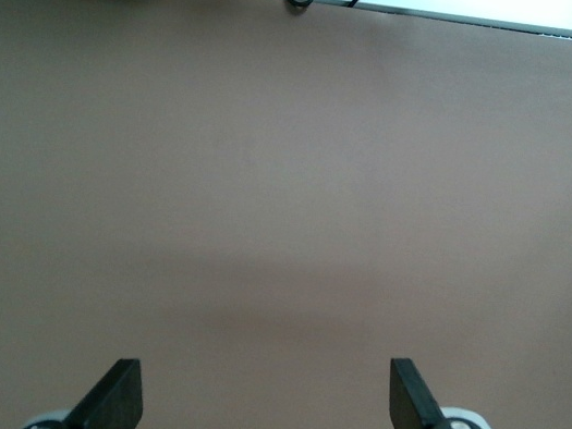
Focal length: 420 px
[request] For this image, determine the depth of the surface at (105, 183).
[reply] Estimated at 56.6 centimetres.
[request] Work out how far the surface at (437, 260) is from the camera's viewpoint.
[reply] The surface at (437, 260) sits about 56.7 centimetres away.
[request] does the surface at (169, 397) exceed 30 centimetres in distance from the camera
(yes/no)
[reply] yes
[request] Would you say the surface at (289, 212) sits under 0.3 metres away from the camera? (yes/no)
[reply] no
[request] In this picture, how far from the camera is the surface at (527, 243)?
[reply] 56.5 centimetres from the camera.
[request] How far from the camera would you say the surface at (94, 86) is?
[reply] 55.9 centimetres or so.
